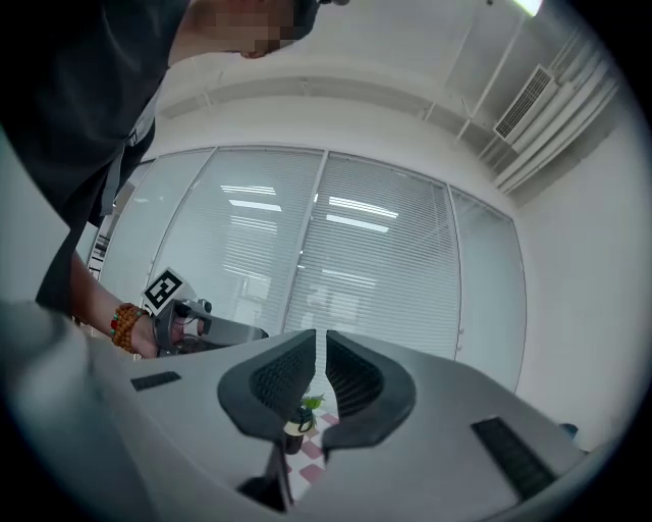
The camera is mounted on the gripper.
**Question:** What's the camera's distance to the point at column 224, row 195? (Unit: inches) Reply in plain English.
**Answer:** The depth of the point at column 224, row 195 is 40.2 inches.

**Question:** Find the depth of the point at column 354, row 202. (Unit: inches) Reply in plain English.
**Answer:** The estimated depth of the point at column 354, row 202 from the camera is 39.9 inches.

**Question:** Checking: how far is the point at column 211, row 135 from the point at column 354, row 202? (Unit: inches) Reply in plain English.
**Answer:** The straight-line distance between the point at column 211, row 135 and the point at column 354, row 202 is 74.8 inches.

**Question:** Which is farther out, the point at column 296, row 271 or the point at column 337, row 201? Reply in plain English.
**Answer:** Between the point at column 296, row 271 and the point at column 337, row 201, the object deeper in the scene is the point at column 337, row 201.

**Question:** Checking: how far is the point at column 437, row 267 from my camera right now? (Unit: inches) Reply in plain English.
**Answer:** Along the camera's viewing axis, the point at column 437, row 267 is 34.8 inches out.

